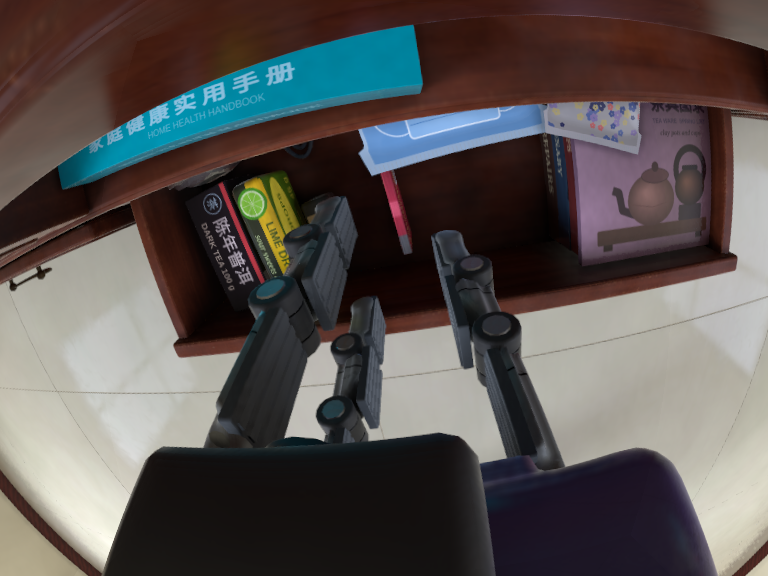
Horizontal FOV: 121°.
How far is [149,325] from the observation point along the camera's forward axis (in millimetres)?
509

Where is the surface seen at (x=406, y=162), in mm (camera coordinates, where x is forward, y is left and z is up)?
(209, -13, 75)

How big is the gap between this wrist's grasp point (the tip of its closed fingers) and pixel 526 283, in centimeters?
11.4

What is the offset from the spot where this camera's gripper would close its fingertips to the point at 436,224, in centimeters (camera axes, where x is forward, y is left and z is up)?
(14.4, -3.6, 5.1)

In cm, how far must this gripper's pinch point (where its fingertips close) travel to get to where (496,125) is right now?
12.0

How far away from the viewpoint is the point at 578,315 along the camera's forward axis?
455 mm

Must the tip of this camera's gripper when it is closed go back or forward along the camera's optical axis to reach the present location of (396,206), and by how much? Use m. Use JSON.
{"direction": "forward", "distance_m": 0.089}

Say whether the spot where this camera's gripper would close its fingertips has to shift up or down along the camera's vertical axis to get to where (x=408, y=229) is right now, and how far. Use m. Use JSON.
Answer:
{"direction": "up", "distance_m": 0.043}

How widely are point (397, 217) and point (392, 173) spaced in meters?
0.038

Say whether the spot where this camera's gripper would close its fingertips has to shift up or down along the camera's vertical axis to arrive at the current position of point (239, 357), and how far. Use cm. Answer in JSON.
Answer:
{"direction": "down", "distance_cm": 1.8}

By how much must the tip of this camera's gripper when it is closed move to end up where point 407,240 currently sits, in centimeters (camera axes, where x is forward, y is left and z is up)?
(9.7, -0.9, 3.1)

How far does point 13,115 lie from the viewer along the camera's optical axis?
22 mm

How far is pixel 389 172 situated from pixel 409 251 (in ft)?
0.186

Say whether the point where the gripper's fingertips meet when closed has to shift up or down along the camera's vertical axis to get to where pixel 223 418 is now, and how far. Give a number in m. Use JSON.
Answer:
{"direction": "down", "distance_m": 0.027}

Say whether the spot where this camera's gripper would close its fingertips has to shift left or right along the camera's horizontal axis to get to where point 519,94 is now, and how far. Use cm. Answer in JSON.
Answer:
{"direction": "right", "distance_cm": 5.6}

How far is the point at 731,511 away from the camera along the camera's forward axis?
0.712 m

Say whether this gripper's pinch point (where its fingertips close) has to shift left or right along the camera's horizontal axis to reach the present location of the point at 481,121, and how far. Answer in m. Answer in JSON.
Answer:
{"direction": "right", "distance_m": 0.050}

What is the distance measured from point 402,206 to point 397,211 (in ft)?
0.110

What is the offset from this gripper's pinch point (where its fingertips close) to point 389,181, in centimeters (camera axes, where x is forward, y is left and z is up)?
(8.2, 0.4, 6.9)

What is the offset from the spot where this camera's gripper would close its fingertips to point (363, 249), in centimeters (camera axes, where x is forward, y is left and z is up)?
(15.6, 2.5, 3.1)
